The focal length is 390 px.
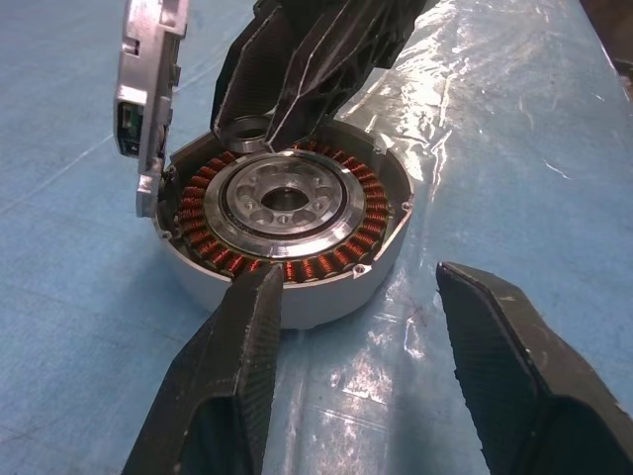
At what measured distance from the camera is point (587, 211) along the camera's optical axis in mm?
183

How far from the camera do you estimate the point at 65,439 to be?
0.108 metres

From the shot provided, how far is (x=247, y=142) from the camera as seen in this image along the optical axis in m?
0.131

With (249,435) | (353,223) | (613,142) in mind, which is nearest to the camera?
(249,435)

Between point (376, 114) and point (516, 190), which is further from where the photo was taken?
point (376, 114)

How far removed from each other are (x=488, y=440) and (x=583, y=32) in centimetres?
42.3

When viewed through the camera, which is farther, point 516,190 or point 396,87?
point 396,87

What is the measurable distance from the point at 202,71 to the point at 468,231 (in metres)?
0.204

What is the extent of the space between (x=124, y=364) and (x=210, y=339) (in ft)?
0.234

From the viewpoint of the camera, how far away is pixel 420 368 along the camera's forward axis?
12.3cm

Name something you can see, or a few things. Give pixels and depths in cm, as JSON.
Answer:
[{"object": "housing", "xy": [326, 288], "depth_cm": 11.9}]

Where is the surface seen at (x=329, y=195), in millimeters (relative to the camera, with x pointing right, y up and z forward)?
(4, 16, 143)

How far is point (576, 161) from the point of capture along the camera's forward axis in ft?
0.691

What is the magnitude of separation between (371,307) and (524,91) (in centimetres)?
22.1

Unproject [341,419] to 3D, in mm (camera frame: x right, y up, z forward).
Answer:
(7, -53, 113)

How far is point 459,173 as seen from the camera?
197 millimetres

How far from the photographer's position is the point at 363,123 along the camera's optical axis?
0.755 ft

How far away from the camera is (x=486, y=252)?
15.8 cm
